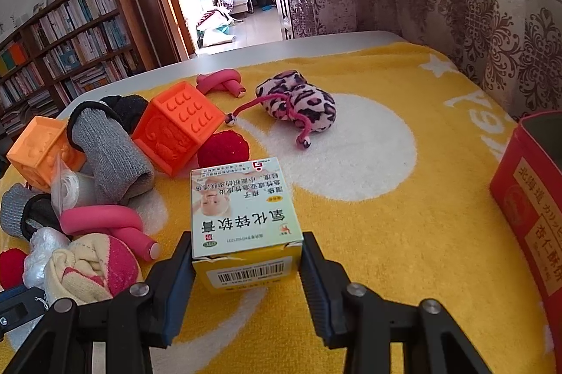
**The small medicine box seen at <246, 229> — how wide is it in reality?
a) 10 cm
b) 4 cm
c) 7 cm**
b

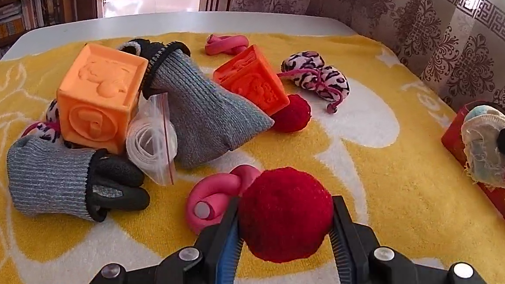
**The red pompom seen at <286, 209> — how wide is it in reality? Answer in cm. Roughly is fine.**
4 cm

